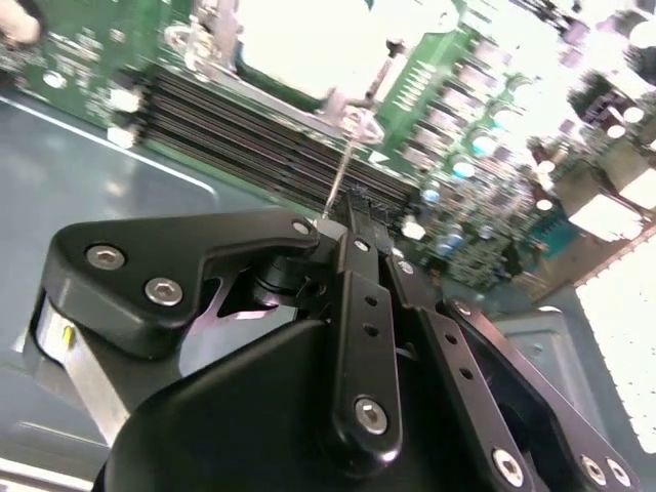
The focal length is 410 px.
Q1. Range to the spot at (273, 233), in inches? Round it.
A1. Approx. 4in

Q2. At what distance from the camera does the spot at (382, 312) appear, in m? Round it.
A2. Approx. 0.09m

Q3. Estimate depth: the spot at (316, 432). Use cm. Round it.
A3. Approx. 6cm

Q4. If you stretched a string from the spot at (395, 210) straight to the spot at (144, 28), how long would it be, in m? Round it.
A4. Approx. 0.14m

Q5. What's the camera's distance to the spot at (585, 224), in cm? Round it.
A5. Approx. 18cm

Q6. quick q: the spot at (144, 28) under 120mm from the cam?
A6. Nope

